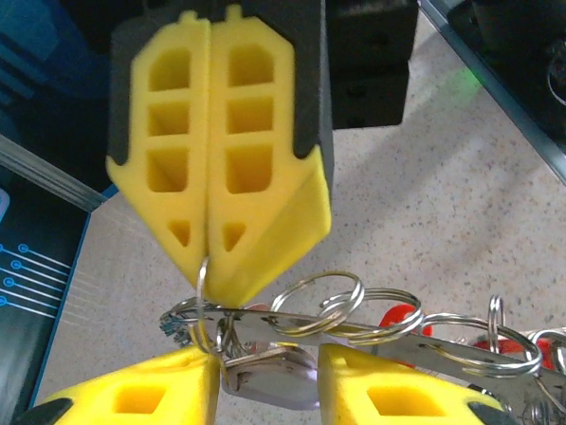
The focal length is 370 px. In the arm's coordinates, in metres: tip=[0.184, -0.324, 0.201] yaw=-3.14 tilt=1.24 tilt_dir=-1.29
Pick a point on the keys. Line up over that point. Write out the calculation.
Keys: at (272, 381)
Going straight down, the gripper lands at: (276, 366)
Offset right in the picture ≈ -0.007 m
Offset up in the picture ≈ -0.001 m
Picture right, in the arm's axes = (cos(yaw), sin(yaw)) = (cos(-3.14), sin(-3.14)) = (-1.000, -0.002)
Picture up, in the arm's axes = (-sin(yaw), cos(yaw)) = (0.002, -1.000)
Move = offset right × picture right + offset up × picture up = -0.007 × (-1.000, -0.002) + (-0.001) × (0.002, -1.000) = (0.007, 0.001) m
New position = tip + move = (0.184, -0.324) + (0.007, 0.001) = (0.191, -0.323) m
Length of the move = √(0.007² + 0.001²) = 0.007 m
Lined up before the move (within 0.02 m)? 0.007 < 0.02, so yes
